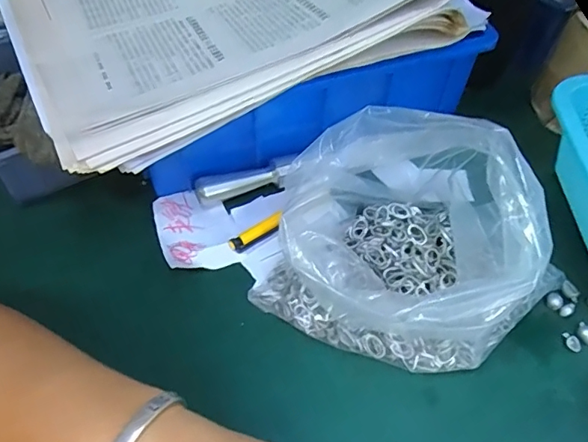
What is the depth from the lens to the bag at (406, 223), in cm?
30.5
